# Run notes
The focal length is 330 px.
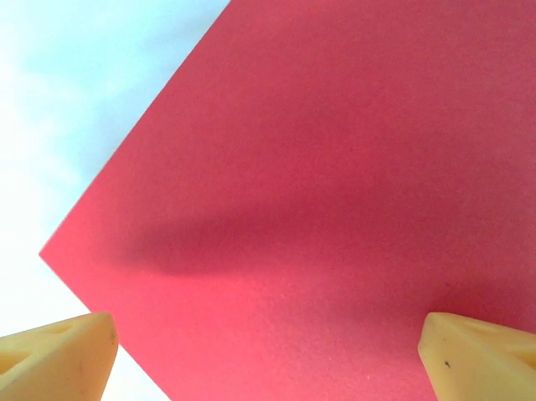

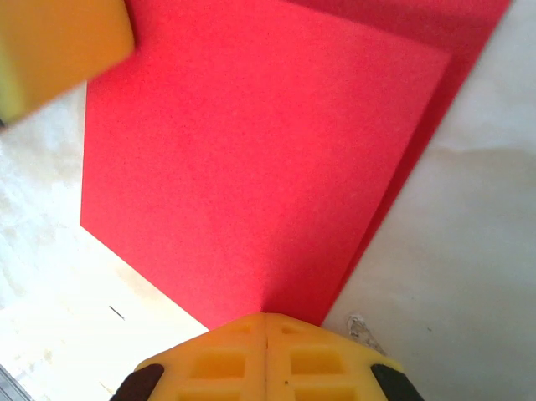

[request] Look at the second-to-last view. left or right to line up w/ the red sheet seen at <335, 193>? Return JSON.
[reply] {"value": "right"}
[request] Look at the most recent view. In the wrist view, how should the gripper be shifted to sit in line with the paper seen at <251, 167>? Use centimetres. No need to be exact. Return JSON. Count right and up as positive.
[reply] {"right_cm": 0, "up_cm": 5}
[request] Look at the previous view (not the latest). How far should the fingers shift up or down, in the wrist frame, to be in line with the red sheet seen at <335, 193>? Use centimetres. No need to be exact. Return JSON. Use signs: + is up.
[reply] {"up_cm": 4}
